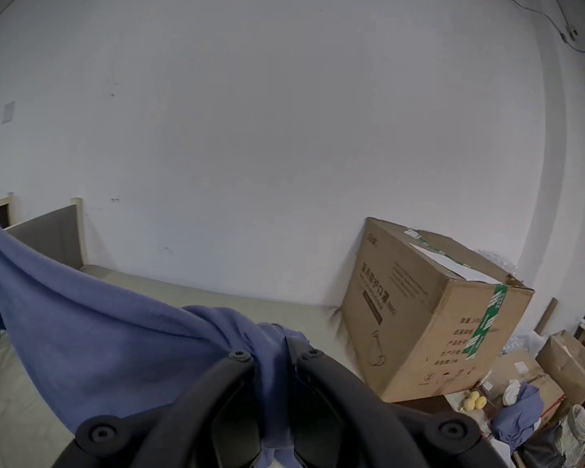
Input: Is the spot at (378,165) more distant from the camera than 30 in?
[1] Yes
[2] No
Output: [1]
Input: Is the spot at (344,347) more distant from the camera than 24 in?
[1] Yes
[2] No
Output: [1]
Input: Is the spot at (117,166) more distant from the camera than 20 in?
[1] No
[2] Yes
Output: [2]
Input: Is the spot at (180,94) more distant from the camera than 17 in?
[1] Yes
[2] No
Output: [1]
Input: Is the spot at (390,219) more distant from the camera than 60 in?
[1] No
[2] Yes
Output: [1]
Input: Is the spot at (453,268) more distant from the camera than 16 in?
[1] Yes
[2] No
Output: [1]
